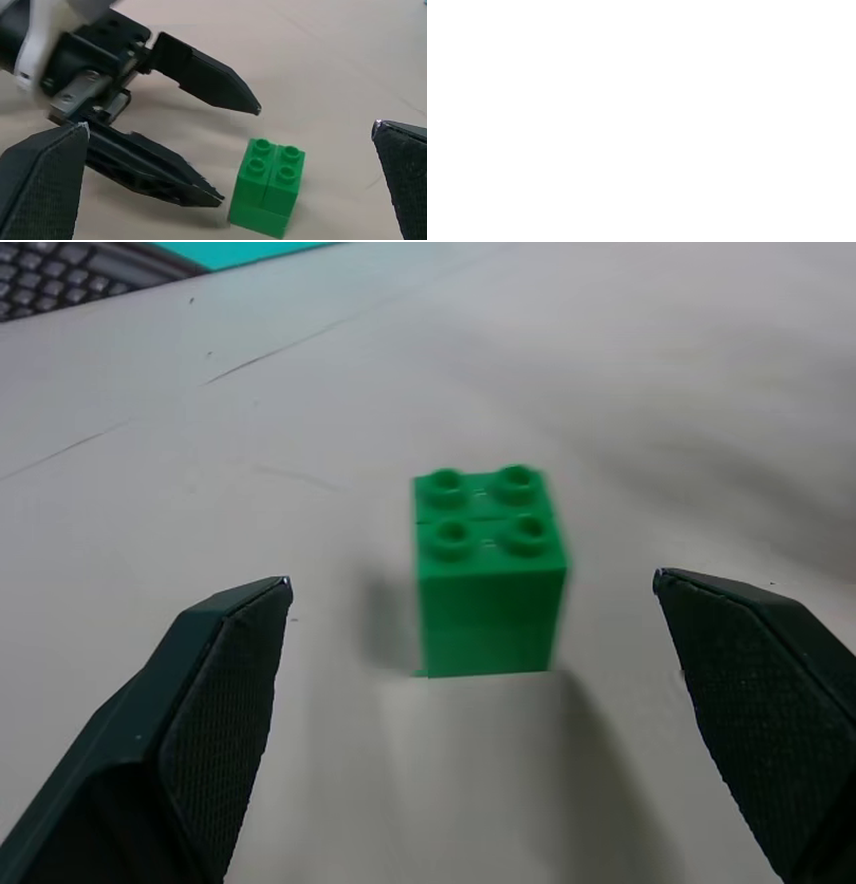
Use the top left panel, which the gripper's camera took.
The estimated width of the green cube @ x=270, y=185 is 2.9 cm.
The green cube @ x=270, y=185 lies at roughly 19.5 cm from the camera.
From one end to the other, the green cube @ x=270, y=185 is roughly 4.6 cm.
